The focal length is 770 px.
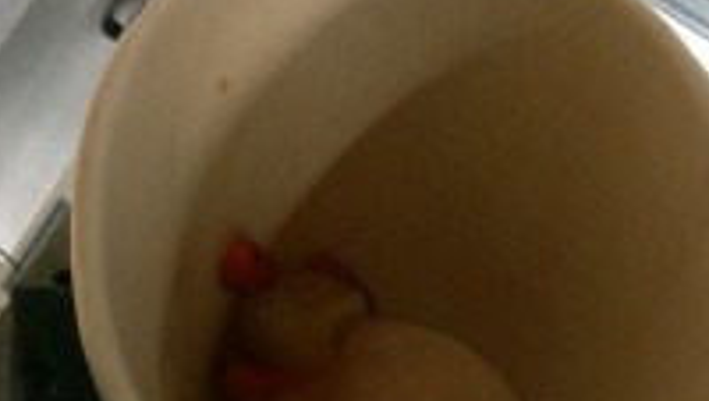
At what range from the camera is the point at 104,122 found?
0.238 feet

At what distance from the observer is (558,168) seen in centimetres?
10.7

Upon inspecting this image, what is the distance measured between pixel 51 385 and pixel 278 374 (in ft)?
0.192

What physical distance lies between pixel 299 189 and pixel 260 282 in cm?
1.7

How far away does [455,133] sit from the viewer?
0.397 feet

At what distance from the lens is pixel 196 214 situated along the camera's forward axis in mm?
103

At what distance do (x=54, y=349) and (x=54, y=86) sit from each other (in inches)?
77.47

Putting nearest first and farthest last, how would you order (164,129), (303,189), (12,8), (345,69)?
1. (164,129)
2. (345,69)
3. (303,189)
4. (12,8)

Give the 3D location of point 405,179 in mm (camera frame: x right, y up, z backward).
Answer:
(9, 4, -133)

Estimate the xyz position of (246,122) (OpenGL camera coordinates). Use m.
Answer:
(-0.015, 0.011, -0.104)

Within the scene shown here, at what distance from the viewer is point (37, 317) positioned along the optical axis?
7.5 cm

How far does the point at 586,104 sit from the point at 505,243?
0.125 ft

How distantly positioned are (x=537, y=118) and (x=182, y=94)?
0.049m

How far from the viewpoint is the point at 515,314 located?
0.135 m

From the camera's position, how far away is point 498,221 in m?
0.128

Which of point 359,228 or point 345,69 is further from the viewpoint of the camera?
point 359,228

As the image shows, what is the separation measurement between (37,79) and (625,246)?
1.877 metres

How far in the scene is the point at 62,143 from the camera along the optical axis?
2.108 meters

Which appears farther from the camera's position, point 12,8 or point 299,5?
point 12,8

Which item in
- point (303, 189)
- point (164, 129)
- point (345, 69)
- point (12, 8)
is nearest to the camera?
point (164, 129)

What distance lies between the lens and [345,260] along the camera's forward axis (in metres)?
0.147

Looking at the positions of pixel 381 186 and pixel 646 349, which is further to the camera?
pixel 381 186

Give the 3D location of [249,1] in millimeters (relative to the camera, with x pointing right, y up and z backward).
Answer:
(-12, 23, -89)
